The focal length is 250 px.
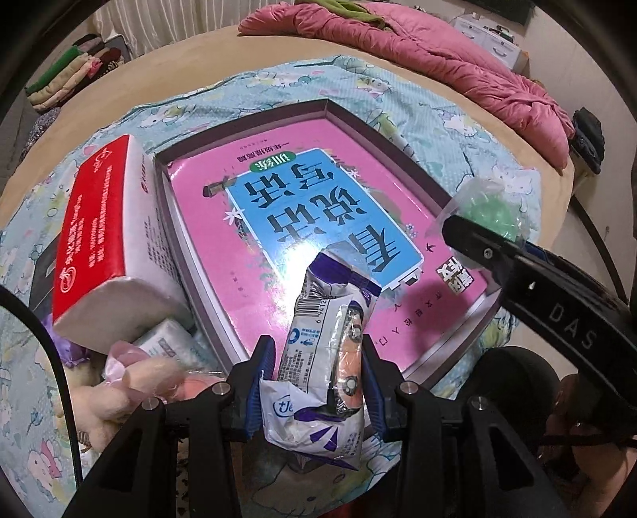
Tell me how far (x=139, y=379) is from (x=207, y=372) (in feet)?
0.168

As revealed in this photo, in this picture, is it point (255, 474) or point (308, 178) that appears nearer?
point (255, 474)

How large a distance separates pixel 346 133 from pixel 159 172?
22.4 centimetres

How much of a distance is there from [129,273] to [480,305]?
0.256 m

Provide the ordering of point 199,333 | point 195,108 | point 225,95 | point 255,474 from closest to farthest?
1. point 255,474
2. point 199,333
3. point 195,108
4. point 225,95

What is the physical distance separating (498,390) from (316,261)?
0.193 meters

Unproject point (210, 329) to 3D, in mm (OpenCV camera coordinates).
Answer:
(-66, 32, 141)

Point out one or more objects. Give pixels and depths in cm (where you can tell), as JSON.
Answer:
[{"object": "shallow purple box", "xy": [340, 112], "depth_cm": 25.5}, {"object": "plush toy", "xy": [119, 391]}, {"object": "pink book", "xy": [278, 187], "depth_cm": 21.9}, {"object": "small packet", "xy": [171, 342], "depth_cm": 12.3}]

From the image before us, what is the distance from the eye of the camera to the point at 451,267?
200 millimetres

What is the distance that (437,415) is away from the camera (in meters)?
0.062

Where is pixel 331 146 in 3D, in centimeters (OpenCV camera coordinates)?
(1.7, -15.2, 25.2)

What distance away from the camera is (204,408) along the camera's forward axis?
6.6cm

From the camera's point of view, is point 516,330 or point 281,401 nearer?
point 281,401

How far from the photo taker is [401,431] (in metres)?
0.064

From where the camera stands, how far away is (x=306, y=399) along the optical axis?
0.287 feet

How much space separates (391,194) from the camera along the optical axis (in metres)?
0.228

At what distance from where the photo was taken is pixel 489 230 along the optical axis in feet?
0.339

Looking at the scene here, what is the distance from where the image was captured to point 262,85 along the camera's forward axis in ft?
1.104
